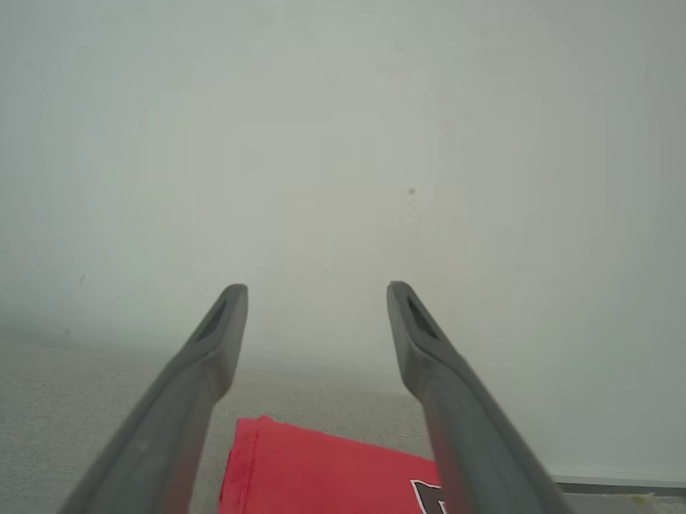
Question: how far away is the surface at x=291, y=362 from the camera in this shot
In m, please. Number only.
Answer: 0.495

Question: How far are the surface at x=578, y=223 and the surface at x=291, y=362 from each other? In m, please. Number only.
Answer: 0.430

Question: depth from camera for the surface at x=243, y=393
In m, please. Number only.
Answer: 0.341

Question: By what amount is the surface at x=66, y=274 deeper than the surface at x=62, y=460? In m, please. Number only.
Answer: 0.196

Question: Compute the depth of the surface at x=486, y=255 in camera coordinates. In m, please. Number only.
Answer: 0.468

